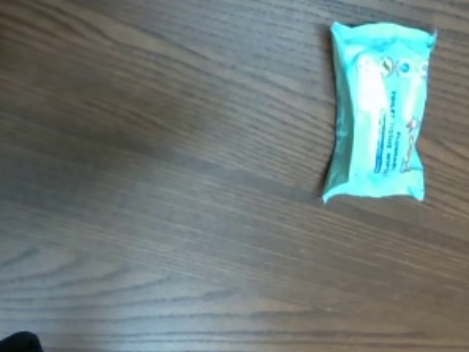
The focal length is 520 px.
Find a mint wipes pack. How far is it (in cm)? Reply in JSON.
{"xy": [379, 51], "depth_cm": 35.1}
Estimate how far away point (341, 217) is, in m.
0.402
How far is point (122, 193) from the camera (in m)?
0.353
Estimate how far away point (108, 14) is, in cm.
32.1
